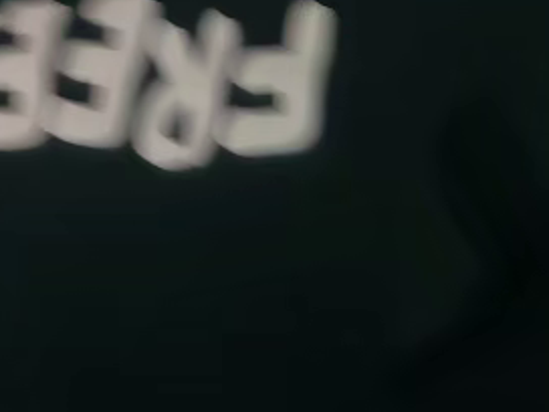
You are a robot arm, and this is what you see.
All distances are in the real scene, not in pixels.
A straight line from pixel (402, 85) to pixel (356, 33) would be 27 millimetres long.
The distance from pixel (330, 378) to pixel (251, 57) is 113 millimetres.
Pixel (537, 27) lies at a distance from pixel (477, 114) of about 29 millimetres.
From where the picture was taken, pixel (370, 79) is about 363 millimetres away.
The image puts pixel (251, 57) at a depth of 395 millimetres.
Judging by eye, pixel (356, 33) is 372 millimetres from the camera.
From the viewpoint of this photo, pixel (330, 378) is 339 millimetres away.
